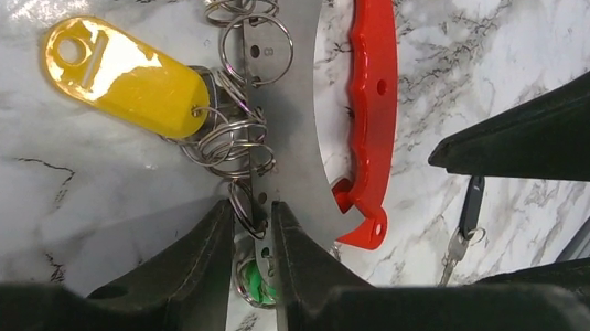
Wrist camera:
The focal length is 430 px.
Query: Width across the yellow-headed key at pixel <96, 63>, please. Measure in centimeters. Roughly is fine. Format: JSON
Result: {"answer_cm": 2}
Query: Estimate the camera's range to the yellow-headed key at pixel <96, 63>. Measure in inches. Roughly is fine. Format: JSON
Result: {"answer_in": 4}
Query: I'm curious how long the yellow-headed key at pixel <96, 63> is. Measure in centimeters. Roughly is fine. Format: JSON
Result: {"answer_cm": 5}
